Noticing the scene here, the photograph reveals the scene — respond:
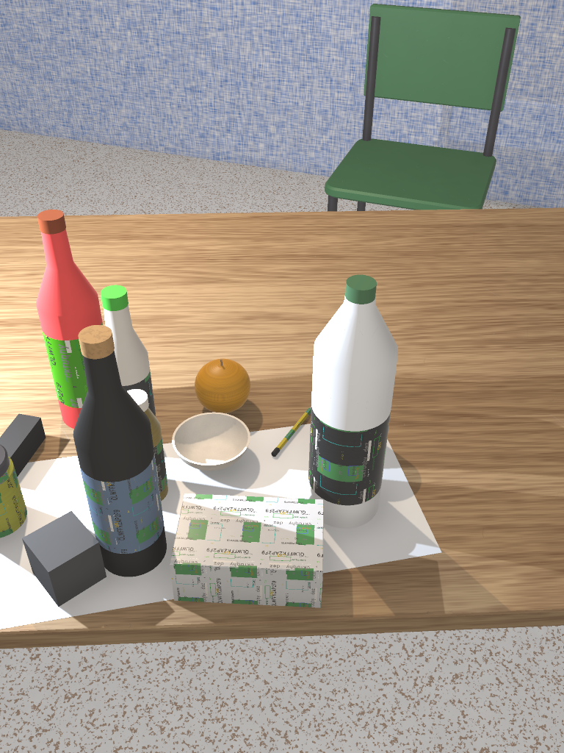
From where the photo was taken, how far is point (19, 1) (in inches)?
129.07

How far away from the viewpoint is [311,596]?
0.783 metres

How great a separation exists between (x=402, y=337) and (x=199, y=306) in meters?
0.347

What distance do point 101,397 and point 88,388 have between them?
1.5 centimetres

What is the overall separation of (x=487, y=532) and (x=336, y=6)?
2548 mm

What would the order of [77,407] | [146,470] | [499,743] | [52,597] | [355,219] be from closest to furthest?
[146,470] → [52,597] → [77,407] → [499,743] → [355,219]

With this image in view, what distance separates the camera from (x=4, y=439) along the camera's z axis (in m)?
0.947

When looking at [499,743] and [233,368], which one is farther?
[499,743]

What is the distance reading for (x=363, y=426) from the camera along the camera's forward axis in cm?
78.4

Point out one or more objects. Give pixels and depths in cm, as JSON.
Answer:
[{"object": "block", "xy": [64, 557], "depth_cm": 77.2}, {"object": "bottle", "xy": [64, 315], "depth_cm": 90.2}]

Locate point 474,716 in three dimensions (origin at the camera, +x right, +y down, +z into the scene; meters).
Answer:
(0.349, 0.617, 1.346)

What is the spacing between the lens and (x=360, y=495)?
850 mm

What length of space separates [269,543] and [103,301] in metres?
0.334

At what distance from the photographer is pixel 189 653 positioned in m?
1.442

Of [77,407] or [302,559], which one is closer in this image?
[302,559]

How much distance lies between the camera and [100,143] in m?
3.566

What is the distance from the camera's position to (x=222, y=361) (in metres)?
1.024

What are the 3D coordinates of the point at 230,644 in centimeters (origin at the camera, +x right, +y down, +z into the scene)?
(-10.2, 52.6, 145.7)
